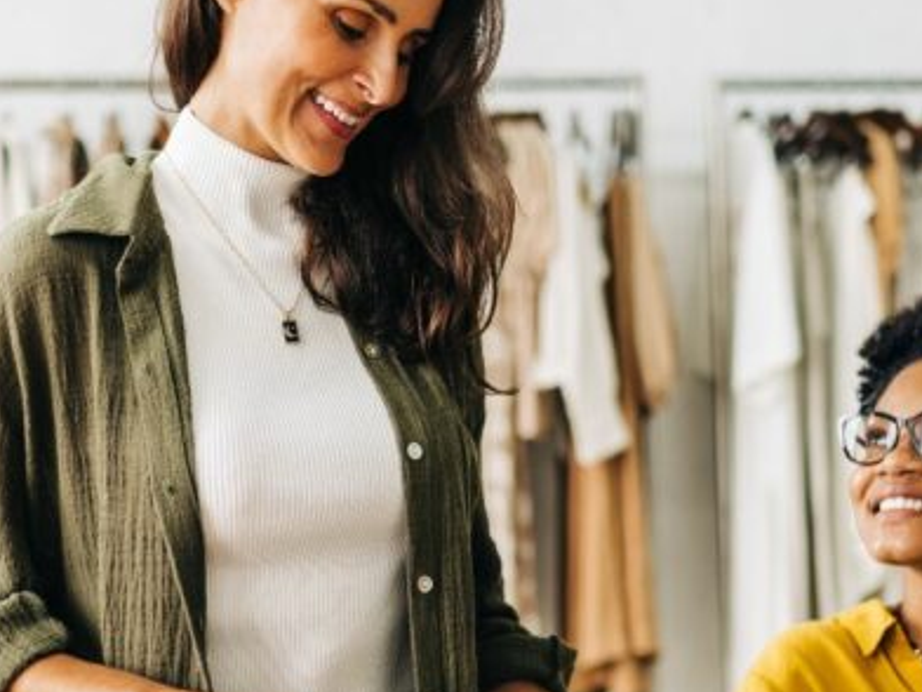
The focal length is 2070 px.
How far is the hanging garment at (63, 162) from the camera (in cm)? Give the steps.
Endpoints: (63, 114), (60, 197)
Actual span ≈ 16.2 cm
Span in pixels = √((63 - 60)² + (197 - 114)²) = 83 px
Depth = focal length · actual span / span in pixels = 2070 · 16.2 / 83 = 404.0 cm
